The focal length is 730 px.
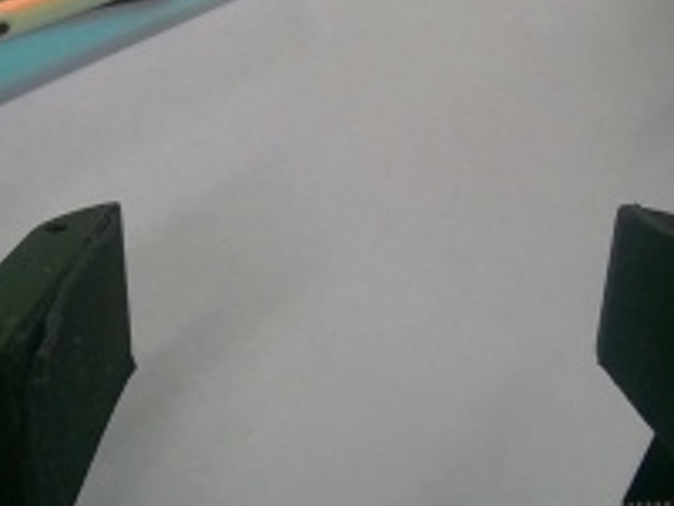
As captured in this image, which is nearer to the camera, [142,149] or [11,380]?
[11,380]

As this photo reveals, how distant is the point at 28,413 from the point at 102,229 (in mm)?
30

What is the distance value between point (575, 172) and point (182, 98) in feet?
0.42

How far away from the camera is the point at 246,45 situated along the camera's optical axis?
19.3cm

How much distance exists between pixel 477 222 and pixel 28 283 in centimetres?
14.8

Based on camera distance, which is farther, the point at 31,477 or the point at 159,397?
the point at 159,397

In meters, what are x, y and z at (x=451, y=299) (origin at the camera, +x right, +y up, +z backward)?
(0.029, -0.012, -0.190)

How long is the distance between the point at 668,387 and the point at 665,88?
0.22 m

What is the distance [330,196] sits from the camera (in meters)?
0.18

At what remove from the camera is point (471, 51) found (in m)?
0.23

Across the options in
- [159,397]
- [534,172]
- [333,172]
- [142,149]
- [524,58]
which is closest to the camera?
[159,397]

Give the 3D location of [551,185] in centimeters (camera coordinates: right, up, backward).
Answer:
(6.5, 2.0, -22.6)

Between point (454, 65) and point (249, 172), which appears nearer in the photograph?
point (249, 172)

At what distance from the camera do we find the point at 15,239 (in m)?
0.14

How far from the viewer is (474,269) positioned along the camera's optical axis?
198 millimetres

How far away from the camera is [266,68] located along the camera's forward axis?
0.631ft

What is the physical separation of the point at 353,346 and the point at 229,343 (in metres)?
0.03

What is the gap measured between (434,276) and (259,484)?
72mm

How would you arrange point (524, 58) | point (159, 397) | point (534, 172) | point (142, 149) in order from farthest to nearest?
1. point (524, 58)
2. point (534, 172)
3. point (142, 149)
4. point (159, 397)

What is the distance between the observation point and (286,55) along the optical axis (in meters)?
0.20

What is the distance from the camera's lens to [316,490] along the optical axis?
5.99 inches

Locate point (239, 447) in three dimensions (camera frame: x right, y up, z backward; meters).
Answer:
(-0.020, -0.040, -0.148)

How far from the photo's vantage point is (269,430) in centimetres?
15.3
